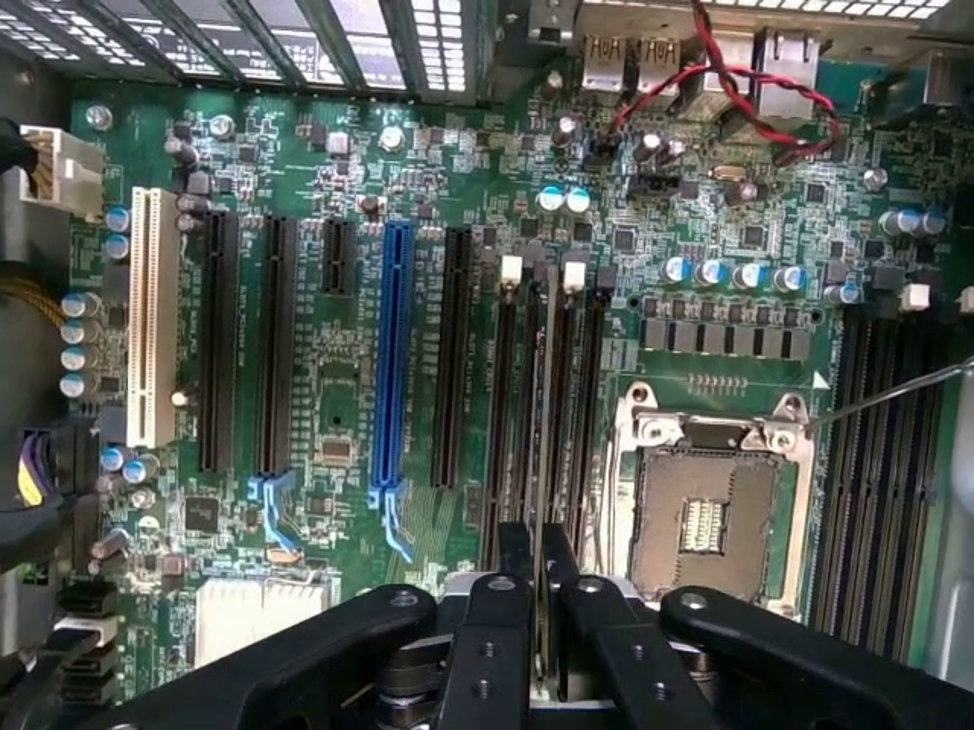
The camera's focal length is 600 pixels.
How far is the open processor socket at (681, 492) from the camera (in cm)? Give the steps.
True span ~ 7.6 cm
Opposite edges: (605, 485), (808, 505)
Span in pixels = sqrt((808 - 605)**2 + (505 - 485)**2) = 204 px
Distance = focal length * true span / span in pixels = 600 * 7.6 / 204 = 22.4 cm
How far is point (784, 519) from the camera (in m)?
0.220
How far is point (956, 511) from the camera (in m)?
0.216
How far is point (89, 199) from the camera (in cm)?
19.8
